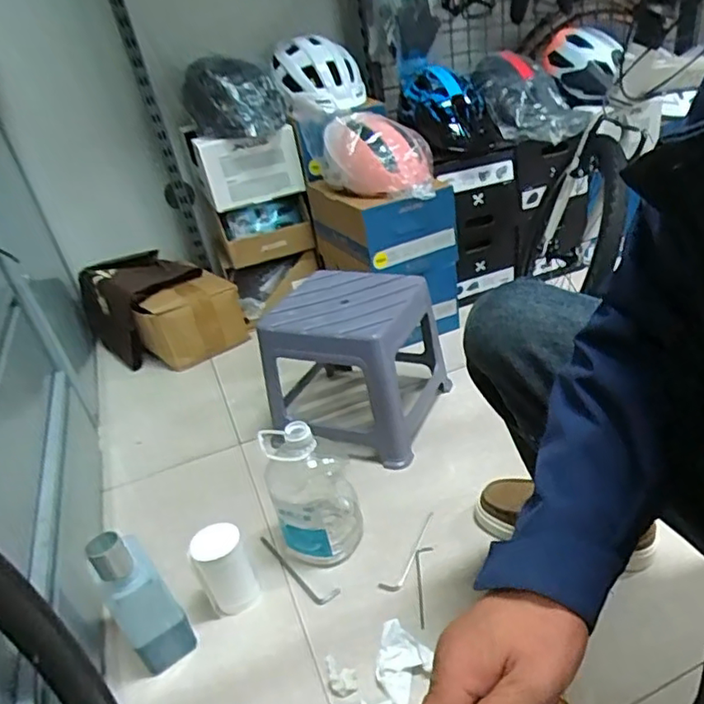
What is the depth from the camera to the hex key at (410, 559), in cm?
95.0
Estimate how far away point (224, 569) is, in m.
0.827
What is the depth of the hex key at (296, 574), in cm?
93.5
